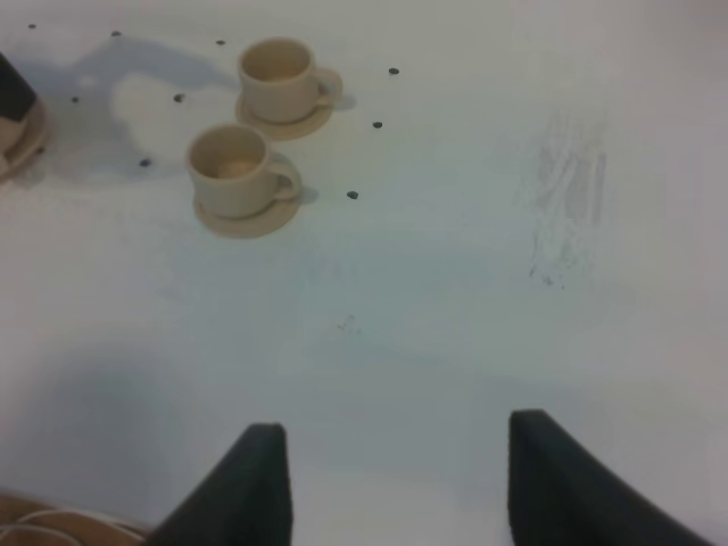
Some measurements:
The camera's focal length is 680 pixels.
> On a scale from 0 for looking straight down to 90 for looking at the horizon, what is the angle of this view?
37°.
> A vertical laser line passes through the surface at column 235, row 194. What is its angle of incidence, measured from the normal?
90°.
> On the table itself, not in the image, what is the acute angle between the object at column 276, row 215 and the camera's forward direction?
90°.
